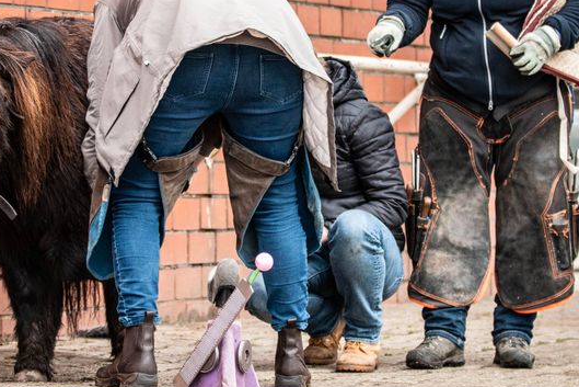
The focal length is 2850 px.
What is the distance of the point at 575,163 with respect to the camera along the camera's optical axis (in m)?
12.0

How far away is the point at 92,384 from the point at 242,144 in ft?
4.13

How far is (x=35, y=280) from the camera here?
1096 centimetres

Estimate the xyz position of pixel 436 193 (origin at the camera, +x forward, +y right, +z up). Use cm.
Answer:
(1212, 62, 0)

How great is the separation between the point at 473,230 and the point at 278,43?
2.92 meters

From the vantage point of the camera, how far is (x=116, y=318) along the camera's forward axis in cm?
1148

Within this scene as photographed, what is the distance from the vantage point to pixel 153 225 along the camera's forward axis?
10.0m

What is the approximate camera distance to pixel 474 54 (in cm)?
1174

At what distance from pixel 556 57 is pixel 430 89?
2.94 ft

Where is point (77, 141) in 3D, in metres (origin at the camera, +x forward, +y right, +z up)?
(10.86, -0.81, 0.20)

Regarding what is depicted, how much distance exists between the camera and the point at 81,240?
10872mm

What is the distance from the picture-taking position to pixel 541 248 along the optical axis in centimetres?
1187

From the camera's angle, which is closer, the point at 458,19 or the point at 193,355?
the point at 193,355

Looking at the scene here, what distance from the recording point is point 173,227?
1603cm

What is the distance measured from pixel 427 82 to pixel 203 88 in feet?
9.79

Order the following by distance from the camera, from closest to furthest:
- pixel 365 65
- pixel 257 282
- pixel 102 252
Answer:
1. pixel 102 252
2. pixel 257 282
3. pixel 365 65

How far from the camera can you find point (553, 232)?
38.7 ft

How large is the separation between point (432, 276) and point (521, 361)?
0.57 meters

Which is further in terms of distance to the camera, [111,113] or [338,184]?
[338,184]

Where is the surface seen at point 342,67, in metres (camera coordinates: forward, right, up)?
(11.84, 0.22, 0.52)

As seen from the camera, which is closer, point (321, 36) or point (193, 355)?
point (193, 355)

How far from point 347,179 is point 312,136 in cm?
194

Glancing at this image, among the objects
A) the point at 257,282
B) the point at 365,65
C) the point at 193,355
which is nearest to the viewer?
the point at 193,355
